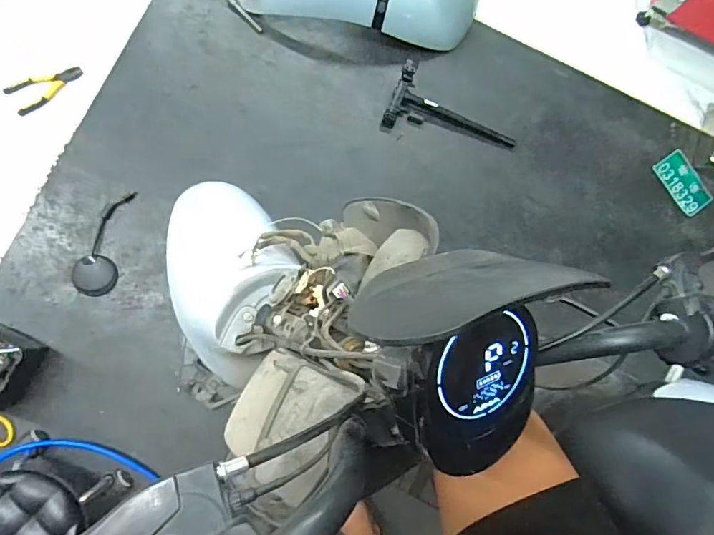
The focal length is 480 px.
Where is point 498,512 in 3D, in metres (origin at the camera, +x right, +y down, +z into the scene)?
(0.126, 0.218, 0.423)

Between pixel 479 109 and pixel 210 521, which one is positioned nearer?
pixel 210 521

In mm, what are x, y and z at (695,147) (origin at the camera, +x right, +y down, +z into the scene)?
(1011, -358, 1412)

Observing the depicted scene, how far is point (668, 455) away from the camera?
0.616m

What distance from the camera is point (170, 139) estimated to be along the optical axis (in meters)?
1.307

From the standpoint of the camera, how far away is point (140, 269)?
1.268 m

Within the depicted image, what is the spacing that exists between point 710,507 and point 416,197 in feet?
3.228

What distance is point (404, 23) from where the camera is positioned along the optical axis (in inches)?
51.93

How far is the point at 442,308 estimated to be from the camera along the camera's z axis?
0.917 ft

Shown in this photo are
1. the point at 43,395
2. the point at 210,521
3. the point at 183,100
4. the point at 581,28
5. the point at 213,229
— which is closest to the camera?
the point at 210,521

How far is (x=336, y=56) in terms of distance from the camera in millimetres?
1399

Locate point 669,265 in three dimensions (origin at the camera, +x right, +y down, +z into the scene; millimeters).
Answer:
(258, -1, 391)

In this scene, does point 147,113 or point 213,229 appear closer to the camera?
point 213,229

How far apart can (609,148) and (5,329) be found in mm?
1700

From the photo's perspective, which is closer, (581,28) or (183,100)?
(183,100)

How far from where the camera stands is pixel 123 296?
125.3 cm

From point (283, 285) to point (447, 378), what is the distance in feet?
1.327

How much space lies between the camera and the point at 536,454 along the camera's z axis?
0.446 metres

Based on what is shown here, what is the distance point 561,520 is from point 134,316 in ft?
3.718

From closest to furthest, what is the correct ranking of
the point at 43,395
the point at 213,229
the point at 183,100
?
the point at 213,229 → the point at 43,395 → the point at 183,100

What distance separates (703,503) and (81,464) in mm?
1237

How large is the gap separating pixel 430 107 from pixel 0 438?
139.2 cm

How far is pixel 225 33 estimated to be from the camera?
1365 millimetres
